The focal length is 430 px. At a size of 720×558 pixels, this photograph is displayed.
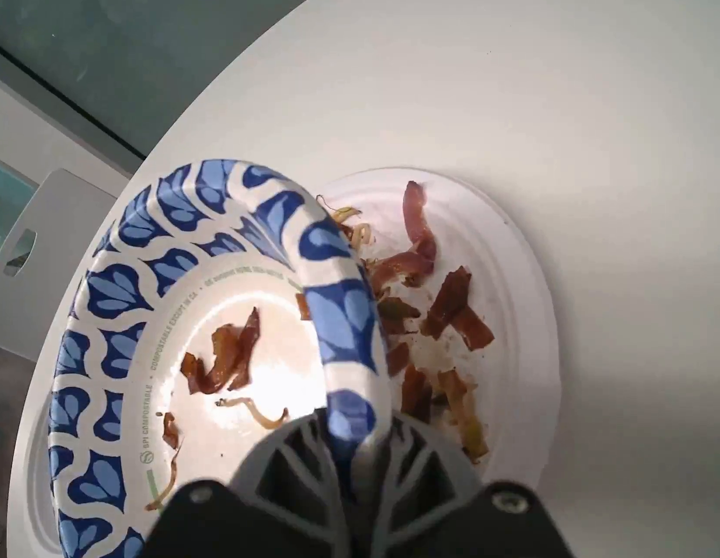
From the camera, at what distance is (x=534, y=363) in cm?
15.5

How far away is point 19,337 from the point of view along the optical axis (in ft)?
2.813

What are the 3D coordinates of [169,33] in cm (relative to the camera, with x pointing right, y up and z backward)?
(-39.5, 51.5, -82.7)

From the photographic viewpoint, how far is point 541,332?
6.25 inches

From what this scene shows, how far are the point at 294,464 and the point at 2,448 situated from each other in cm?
363.0

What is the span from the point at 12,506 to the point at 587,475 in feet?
1.886

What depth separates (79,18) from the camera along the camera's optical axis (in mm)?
803

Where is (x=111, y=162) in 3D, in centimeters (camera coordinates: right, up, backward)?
(-69.0, 32.8, -112.0)

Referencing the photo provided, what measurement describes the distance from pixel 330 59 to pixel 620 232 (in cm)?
35.7

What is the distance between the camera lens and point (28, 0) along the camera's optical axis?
75.6 cm

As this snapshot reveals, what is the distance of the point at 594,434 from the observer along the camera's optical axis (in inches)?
5.93

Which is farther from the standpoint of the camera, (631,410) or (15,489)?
(15,489)

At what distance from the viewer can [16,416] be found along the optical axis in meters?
2.585

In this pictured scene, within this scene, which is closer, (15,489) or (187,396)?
(187,396)

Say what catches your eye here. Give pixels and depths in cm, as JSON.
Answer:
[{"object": "blue-patterned plate", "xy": [115, 294], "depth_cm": 18.3}, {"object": "white plate", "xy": [512, 257], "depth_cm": 18.1}]

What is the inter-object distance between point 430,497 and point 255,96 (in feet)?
1.693

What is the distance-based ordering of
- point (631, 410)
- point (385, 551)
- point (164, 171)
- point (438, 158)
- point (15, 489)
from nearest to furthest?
1. point (385, 551)
2. point (631, 410)
3. point (438, 158)
4. point (15, 489)
5. point (164, 171)

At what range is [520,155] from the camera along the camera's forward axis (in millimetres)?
234
